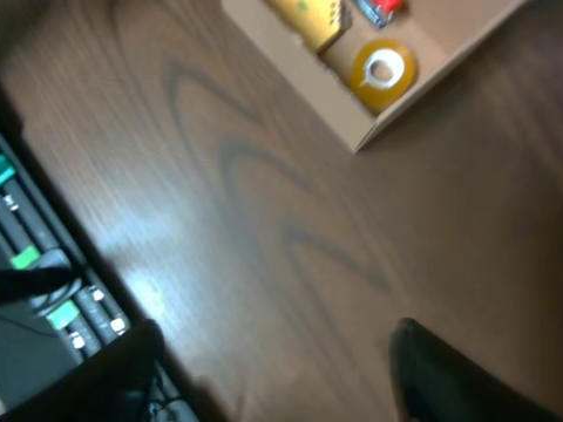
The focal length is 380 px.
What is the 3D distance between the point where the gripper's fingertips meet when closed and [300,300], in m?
0.266

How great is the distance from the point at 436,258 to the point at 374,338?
93 mm

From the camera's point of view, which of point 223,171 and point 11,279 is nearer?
point 11,279

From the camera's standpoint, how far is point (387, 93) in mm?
345

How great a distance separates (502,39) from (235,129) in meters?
0.269

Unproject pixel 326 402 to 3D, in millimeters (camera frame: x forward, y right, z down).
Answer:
(350, 41, 176)

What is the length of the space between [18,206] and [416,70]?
15.67 inches

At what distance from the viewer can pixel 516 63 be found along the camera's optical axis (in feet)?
1.186

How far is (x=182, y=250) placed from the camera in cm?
36.1

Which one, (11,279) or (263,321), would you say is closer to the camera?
(11,279)

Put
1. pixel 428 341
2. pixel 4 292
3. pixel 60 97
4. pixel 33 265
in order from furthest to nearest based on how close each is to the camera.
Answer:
pixel 60 97 → pixel 33 265 → pixel 4 292 → pixel 428 341

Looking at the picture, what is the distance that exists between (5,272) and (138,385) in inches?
10.09

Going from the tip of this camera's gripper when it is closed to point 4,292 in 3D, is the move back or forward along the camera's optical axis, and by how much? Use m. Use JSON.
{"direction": "forward", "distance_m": 0.176}

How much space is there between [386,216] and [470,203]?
3.10 inches

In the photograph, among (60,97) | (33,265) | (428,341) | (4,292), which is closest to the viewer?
(428,341)

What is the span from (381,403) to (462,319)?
4.20 inches

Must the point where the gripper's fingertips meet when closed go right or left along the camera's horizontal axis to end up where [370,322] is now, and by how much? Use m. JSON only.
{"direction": "right", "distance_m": 0.084}

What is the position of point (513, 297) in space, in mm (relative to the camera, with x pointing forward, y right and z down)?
(350, 211, 79)

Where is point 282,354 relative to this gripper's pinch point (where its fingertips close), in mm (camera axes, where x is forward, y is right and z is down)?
(258, 3, 99)

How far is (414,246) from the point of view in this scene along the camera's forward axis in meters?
0.355

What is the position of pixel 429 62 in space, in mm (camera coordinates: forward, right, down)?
(362, 140, -141)

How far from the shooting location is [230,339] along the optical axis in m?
0.355

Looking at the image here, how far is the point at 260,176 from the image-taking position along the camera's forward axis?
363 millimetres

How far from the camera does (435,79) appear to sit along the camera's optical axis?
29.3 cm

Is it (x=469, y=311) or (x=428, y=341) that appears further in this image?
(x=469, y=311)

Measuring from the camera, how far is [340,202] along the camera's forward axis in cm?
35.9

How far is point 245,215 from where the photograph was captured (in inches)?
14.23
